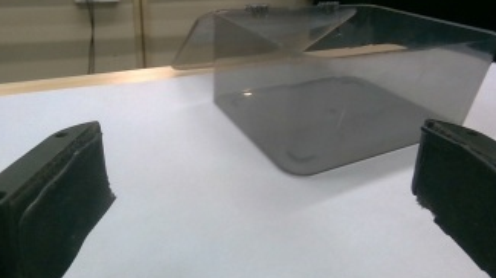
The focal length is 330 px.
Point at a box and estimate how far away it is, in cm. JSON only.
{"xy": [353, 90], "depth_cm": 23.8}
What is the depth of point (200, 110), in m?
0.351
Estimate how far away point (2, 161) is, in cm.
26.0
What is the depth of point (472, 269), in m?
0.193
